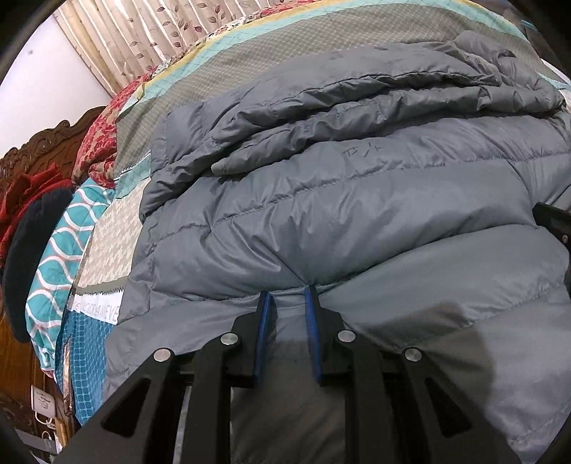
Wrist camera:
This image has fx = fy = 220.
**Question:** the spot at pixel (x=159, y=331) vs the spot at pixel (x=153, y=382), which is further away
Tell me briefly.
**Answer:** The spot at pixel (x=159, y=331), by depth.

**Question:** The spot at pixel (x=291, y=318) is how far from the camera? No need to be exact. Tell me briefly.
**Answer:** 10 cm.

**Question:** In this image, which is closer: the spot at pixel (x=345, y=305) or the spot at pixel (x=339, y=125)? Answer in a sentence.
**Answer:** The spot at pixel (x=345, y=305) is closer to the camera.

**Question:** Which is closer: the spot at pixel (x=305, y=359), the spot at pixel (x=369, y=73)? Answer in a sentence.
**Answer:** The spot at pixel (x=305, y=359) is closer.

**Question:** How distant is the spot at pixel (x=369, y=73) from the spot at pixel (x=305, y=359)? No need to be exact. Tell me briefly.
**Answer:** About 18 cm.

